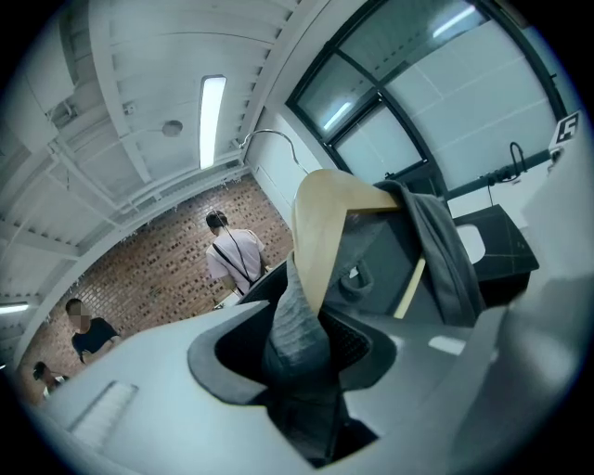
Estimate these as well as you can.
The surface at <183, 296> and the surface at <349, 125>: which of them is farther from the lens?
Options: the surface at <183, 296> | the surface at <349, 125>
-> the surface at <183, 296>
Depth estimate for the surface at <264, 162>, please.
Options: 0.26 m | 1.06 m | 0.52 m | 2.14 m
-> 2.14 m
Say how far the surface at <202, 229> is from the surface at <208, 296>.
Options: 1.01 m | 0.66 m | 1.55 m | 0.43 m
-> 1.01 m
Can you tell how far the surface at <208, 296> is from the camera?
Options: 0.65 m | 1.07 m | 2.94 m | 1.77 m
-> 1.77 m
